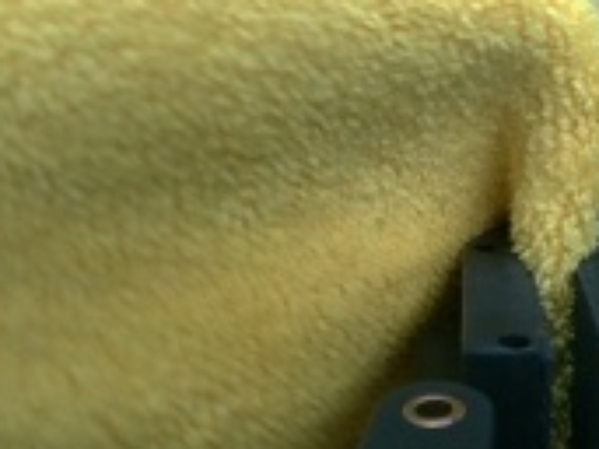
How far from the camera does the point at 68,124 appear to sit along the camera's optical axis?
82mm

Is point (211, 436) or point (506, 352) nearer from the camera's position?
point (506, 352)

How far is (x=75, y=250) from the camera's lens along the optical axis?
91mm

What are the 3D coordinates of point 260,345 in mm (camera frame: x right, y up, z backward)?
(-4, -15, -98)

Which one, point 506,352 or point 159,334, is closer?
point 506,352

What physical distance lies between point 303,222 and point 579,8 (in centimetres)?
4.1

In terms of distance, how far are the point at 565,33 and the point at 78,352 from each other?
0.222 ft

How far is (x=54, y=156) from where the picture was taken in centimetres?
8.4

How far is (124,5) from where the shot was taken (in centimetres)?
7.8

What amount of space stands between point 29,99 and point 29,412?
3.8cm

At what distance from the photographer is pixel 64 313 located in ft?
0.311

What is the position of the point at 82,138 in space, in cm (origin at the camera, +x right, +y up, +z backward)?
(-2.1, 0.9, -8.3)

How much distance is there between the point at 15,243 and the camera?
0.090 m

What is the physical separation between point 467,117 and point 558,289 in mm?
24

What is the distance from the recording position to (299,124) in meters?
0.085

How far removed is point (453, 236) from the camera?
98 mm
